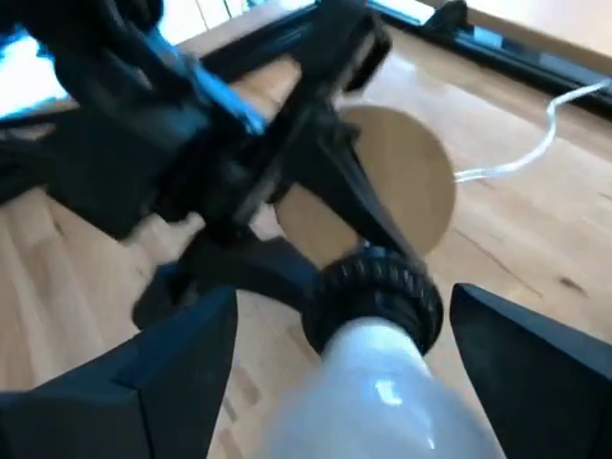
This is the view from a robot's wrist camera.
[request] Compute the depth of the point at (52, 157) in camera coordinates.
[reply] Approx. 13.6 cm.
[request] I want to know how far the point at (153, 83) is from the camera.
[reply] Approx. 13.2 cm.
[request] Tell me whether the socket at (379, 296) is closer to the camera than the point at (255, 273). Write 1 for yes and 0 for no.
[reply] 1
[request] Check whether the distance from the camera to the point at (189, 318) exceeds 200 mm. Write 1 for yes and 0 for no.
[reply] 0
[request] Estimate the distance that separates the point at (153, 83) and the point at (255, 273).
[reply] Approx. 9.1 cm.
